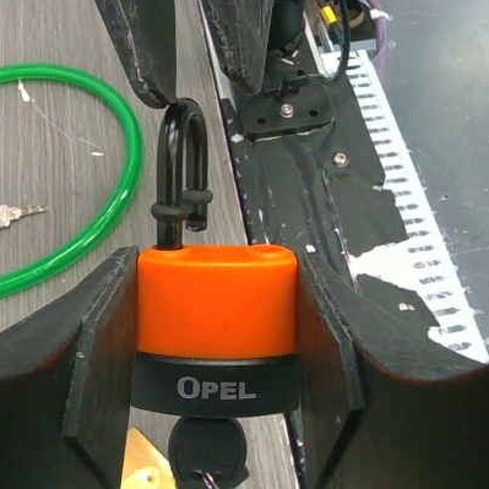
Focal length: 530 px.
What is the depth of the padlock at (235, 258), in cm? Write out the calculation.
True size ≈ 4.0 cm
Edges: (139, 258), (295, 258)
Size in the image = 295 - 139 = 156 px
Depth = focal length × true size / size in the image = 530 × 4.0 / 156 = 13.6 cm
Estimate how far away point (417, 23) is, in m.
0.452
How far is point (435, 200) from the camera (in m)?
0.372
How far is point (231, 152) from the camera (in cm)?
39.7
